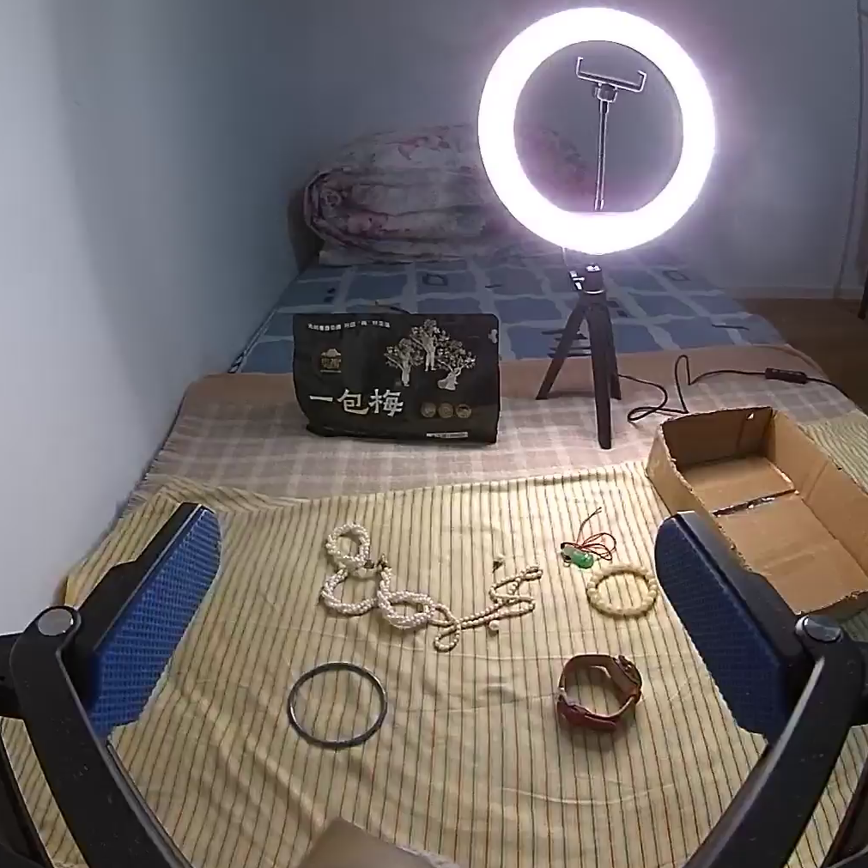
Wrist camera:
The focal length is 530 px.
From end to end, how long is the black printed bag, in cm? ~23.8 centimetres
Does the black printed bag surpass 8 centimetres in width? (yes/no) yes
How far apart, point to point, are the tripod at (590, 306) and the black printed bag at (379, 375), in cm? ~25.0 centimetres
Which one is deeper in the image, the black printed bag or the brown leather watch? the black printed bag
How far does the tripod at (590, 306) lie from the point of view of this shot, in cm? ~57.8 centimetres
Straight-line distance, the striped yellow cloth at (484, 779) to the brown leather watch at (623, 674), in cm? ~12.1 centimetres
